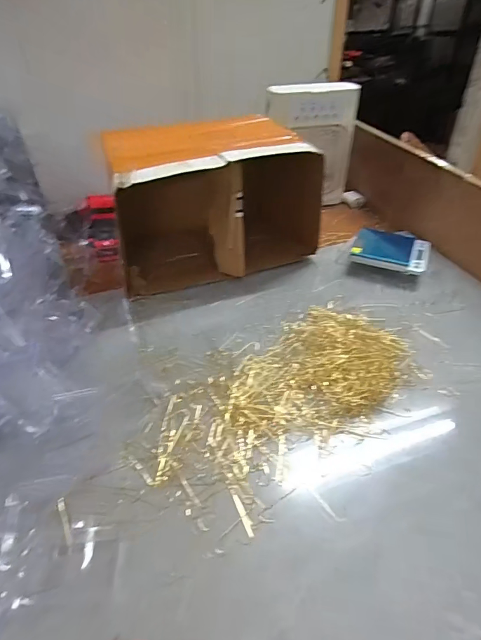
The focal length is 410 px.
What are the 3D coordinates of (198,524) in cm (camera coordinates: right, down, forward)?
(-4.2, 20.0, 39.9)

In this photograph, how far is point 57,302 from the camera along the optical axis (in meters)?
0.608

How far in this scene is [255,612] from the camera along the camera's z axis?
34.8cm

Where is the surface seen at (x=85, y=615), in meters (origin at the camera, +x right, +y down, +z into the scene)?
(-0.131, 0.250, 0.344)

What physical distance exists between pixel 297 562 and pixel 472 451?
0.240 meters

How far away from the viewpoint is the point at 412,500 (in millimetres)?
418

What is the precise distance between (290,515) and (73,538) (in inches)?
8.21

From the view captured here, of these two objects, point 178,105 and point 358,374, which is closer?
point 358,374

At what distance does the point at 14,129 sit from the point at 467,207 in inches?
33.67

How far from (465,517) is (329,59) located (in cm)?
106.5

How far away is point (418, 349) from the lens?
0.590m

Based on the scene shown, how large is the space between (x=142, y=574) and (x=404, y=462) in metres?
0.291

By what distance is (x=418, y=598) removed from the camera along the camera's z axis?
1.156ft

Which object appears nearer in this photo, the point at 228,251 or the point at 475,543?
the point at 475,543

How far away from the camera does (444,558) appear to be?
1.225 feet

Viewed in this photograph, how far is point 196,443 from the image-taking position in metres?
0.469

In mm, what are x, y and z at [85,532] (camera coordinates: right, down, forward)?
(-149, 205, 392)

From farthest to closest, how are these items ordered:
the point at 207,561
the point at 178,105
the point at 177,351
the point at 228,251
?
the point at 178,105, the point at 228,251, the point at 177,351, the point at 207,561

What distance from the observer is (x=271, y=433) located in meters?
0.477

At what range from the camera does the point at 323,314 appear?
0.610 metres

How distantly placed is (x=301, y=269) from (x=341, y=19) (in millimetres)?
693

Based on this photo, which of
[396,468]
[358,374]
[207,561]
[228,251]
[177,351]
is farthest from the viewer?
[228,251]

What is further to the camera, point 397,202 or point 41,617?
point 397,202
